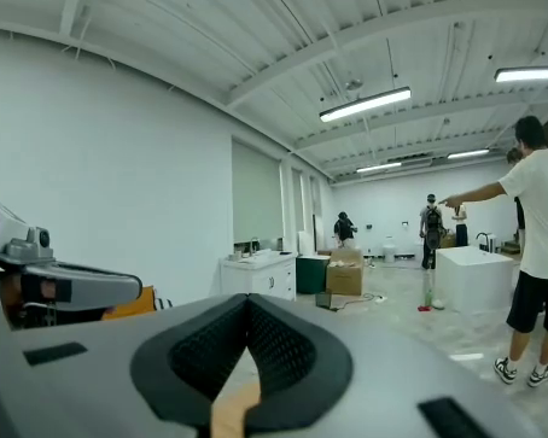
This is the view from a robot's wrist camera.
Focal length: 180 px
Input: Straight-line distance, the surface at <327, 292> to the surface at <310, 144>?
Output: roughly 108.0 inches
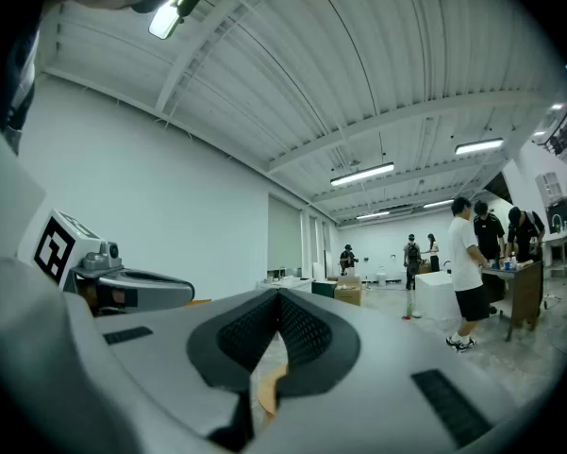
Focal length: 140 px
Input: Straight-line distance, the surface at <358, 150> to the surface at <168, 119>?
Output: roughly 113.9 inches
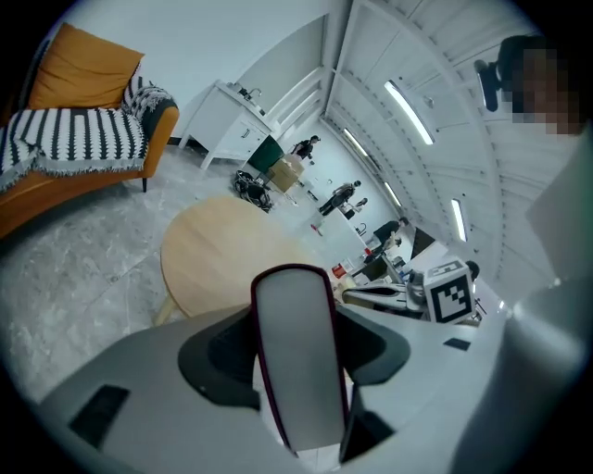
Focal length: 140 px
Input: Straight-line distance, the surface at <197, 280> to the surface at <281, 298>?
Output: roughly 8.4 inches
